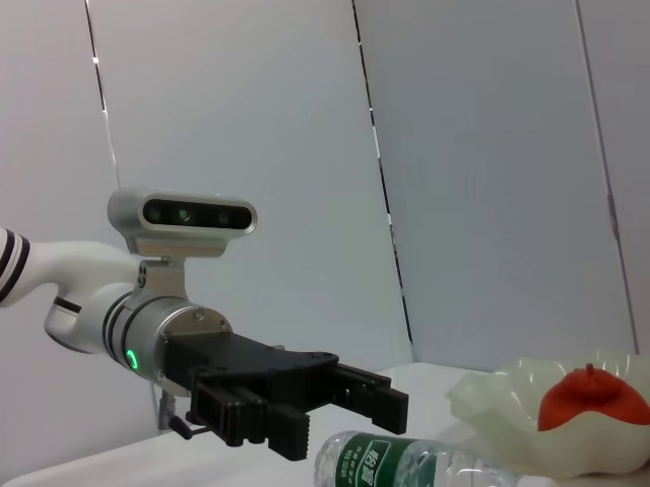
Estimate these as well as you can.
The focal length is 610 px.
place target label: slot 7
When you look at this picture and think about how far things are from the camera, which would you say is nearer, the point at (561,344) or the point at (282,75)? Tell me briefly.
The point at (561,344) is nearer.
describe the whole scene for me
A white robot arm with a black two-finger gripper and a camera mounted on top reaches in from the left over a white table. A clear plastic bottle with a green label lies on its side near the gripper, and a pale wavy-edged bowl holding a red object sits on the right. Plain light-coloured panels stand behind it all.
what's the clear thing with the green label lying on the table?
A plastic bottle
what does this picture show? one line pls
A robot arm with a black gripper over a white table, with a plastic bottle lying down and a pale bowl holding a red item.
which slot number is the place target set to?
The place target is set to slot 7.
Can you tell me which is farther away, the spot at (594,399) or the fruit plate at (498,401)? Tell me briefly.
The fruit plate, I'd say.
